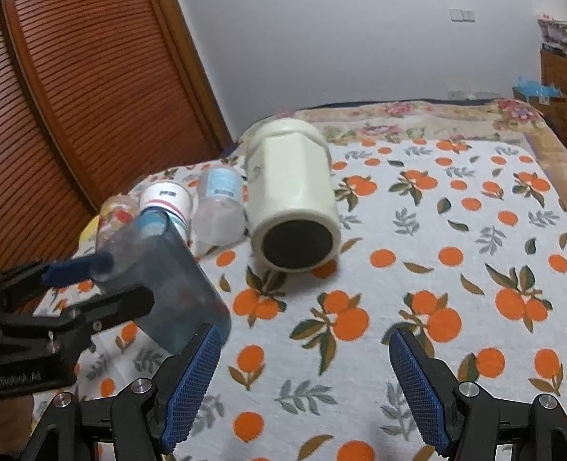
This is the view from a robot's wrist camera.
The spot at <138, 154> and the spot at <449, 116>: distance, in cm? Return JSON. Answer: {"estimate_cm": 124}
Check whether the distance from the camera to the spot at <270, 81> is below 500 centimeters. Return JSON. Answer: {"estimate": true}
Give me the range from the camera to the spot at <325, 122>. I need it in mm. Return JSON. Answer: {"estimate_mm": 1237}
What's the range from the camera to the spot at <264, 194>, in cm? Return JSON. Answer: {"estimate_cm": 22}
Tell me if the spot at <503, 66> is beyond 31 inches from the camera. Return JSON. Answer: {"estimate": true}
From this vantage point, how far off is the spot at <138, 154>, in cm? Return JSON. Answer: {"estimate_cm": 101}
